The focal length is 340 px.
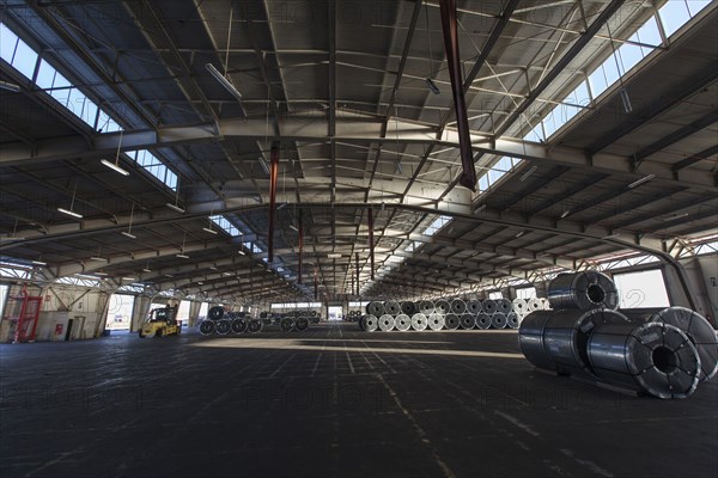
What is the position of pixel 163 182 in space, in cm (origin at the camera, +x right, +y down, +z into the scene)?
(-970, -282, 1673)

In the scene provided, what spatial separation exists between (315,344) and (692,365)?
1525 centimetres

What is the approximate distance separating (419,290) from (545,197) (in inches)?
1737

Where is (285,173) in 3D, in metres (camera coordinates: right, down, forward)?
(-4.08, -3.62, 18.70)

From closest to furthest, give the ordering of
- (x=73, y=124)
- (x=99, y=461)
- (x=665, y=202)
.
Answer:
(x=99, y=461)
(x=73, y=124)
(x=665, y=202)

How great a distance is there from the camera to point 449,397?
6.41 m

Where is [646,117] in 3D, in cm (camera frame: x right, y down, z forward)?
(964, -407, 1130)

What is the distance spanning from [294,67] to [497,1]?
19.8 ft

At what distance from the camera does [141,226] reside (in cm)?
2064

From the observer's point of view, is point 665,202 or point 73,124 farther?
point 665,202

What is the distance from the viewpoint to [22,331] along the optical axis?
1029 inches

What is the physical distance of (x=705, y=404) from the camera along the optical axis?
573 cm

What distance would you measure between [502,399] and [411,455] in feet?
10.3

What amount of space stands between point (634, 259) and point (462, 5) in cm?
2625

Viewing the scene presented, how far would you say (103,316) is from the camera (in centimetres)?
3362

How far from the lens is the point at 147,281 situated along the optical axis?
3619 cm

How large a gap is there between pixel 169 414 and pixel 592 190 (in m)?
19.1

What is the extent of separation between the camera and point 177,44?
970 centimetres

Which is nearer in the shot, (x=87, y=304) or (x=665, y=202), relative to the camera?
(x=665, y=202)

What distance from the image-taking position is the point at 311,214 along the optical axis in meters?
24.5

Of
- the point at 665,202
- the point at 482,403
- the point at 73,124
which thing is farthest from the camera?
the point at 665,202

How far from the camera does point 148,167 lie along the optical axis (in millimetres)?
15477

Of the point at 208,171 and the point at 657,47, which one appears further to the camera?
the point at 208,171
